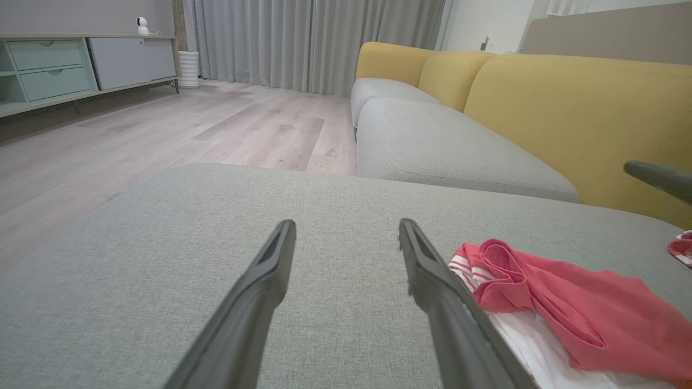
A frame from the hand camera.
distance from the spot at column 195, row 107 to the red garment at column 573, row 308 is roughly 257.8 centimetres
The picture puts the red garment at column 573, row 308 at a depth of 20.8 centimetres.
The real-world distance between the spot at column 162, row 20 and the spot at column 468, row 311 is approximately 351.6 centimetres.
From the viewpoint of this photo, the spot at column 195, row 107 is 215.3 centimetres away.
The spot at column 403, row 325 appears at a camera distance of 22.3 centimetres.
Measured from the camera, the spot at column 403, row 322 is 22.5 centimetres away.
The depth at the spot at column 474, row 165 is 68.4 centimetres.
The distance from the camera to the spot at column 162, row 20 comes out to 245.9 centimetres.
